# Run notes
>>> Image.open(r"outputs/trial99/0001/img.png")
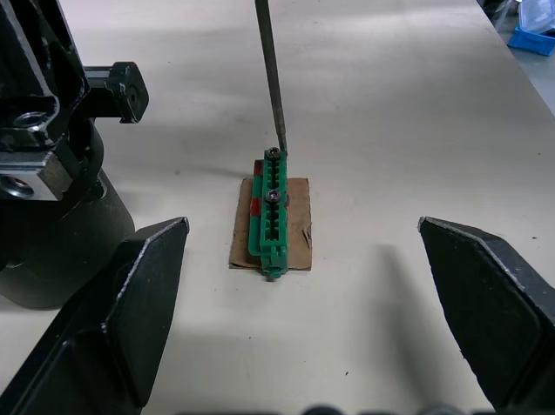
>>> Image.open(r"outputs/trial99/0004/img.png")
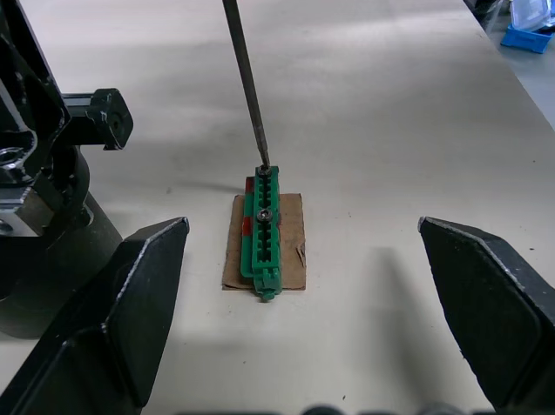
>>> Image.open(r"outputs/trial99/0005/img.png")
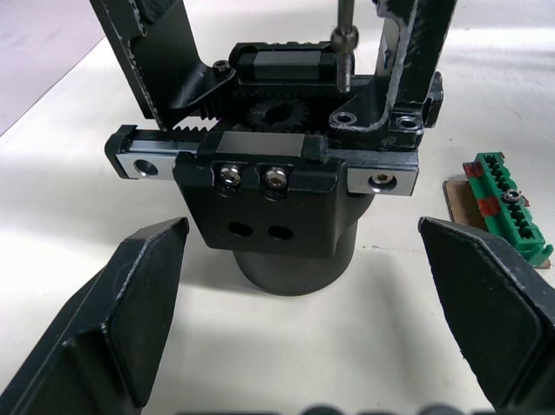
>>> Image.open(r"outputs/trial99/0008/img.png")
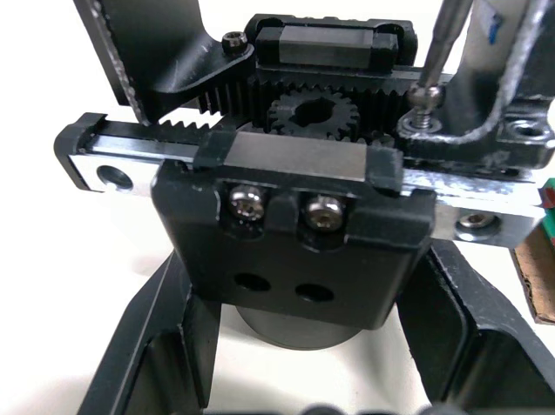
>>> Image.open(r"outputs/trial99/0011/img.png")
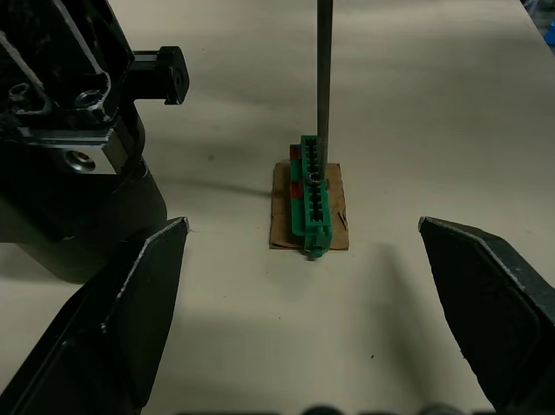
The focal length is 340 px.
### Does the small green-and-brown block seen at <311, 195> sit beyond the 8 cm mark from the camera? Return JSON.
{"result": true}

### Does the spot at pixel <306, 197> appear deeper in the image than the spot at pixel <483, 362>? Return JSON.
{"result": true}

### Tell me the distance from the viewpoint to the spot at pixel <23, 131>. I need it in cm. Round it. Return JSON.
{"result_cm": 7}

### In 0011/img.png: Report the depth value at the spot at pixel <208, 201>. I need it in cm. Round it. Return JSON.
{"result_cm": 13}

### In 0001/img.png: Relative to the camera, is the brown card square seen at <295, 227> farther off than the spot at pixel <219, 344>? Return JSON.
{"result": true}

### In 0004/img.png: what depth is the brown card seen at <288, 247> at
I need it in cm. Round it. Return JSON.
{"result_cm": 12}

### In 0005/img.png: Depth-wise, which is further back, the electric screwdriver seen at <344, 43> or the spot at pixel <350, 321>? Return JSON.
{"result": "spot at pixel <350, 321>"}

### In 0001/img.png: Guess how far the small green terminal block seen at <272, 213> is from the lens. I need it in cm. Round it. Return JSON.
{"result_cm": 11}

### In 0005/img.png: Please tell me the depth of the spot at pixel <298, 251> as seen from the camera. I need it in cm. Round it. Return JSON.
{"result_cm": 8}

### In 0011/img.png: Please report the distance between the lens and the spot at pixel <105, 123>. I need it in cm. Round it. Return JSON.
{"result_cm": 7}

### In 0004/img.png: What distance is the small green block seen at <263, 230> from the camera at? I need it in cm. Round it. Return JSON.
{"result_cm": 11}

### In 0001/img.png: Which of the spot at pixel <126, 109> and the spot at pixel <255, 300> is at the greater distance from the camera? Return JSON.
{"result": "spot at pixel <255, 300>"}

